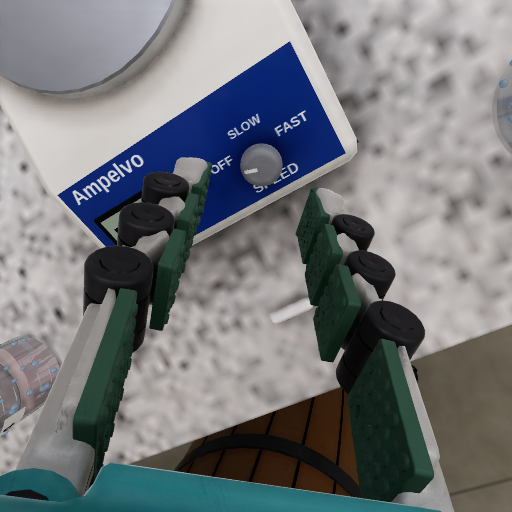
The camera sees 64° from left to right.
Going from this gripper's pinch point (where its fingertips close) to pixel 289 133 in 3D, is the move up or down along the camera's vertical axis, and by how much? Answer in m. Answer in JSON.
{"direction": "up", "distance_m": 0.048}

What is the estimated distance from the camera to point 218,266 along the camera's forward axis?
26.9 centimetres

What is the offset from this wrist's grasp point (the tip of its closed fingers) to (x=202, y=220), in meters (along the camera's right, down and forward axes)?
(-0.030, -0.008, 0.080)

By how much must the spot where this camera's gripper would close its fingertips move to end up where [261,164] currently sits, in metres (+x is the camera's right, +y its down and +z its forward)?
(0.003, -0.030, 0.040)

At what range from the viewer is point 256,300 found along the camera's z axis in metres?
0.266

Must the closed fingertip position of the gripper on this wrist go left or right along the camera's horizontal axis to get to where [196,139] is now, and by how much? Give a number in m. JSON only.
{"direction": "left", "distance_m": 0.030}

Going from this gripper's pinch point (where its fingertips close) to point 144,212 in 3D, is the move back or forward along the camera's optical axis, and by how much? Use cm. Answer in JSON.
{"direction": "back", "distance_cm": 3.8}

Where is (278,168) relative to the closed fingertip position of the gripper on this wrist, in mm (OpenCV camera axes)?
(11, -29, 42)

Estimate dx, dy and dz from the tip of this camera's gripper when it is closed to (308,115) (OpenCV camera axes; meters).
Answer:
(0.026, -0.056, 0.048)

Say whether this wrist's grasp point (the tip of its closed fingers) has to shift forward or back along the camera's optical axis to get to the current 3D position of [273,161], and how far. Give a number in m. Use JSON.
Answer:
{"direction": "forward", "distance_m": 0.040}

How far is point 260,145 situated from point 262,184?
18mm

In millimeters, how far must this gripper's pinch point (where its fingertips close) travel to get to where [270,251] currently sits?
110

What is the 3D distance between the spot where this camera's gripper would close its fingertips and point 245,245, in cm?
11.3

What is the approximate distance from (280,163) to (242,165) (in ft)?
0.058

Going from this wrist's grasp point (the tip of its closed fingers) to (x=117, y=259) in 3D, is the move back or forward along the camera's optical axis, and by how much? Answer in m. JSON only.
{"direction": "back", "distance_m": 0.057}

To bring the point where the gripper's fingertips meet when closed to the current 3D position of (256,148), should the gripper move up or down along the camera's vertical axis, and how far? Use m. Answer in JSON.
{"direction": "up", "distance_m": 0.037}

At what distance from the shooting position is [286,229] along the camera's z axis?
25.4 centimetres

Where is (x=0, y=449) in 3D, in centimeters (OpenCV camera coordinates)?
(-21.6, 16.4, 34.5)

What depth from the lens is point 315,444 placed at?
0.646m
